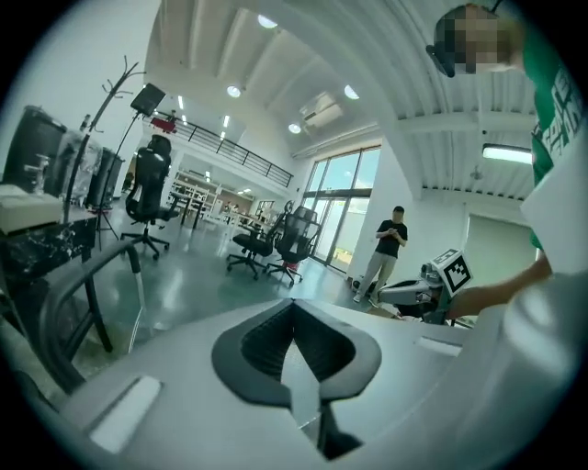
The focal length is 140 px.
Prompt: camera to pixel (359, 113) longer than camera to pixel (412, 309)?
Response: yes

Prompt: Estimate depth: pixel (192, 264).
Response: approximately 1.43 meters

Prompt: For this image, determine the depth of pixel (280, 113).
Response: approximately 4.96 meters

Prompt: Depth estimate for pixel (332, 128), please.
Response: approximately 4.73 meters

